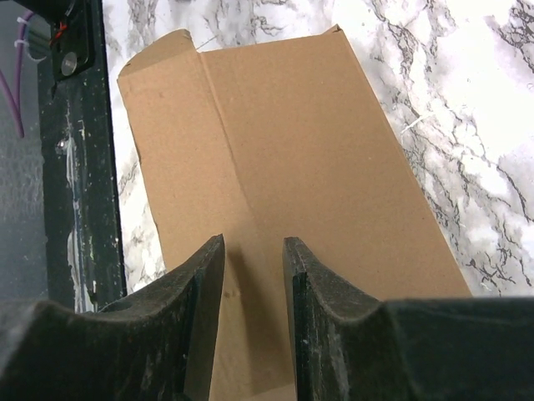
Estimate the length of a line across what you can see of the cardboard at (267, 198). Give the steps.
Actual span ~ 13.6 cm
Opposite edges: (163, 249), (395, 138)
Apparent span = sqrt((395 - 163)**2 + (249 - 138)**2) = 257 px
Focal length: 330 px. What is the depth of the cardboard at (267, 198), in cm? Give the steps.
Distance = focal length * actual span / apparent span = 330 * 13.6 / 257 = 17.5 cm
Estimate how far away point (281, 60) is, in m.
0.188
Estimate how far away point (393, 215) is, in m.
0.168
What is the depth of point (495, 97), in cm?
20.8
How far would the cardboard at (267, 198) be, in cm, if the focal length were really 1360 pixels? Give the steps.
Distance = focal length * actual span / apparent span = 1360 * 13.6 / 257 = 72.0 cm
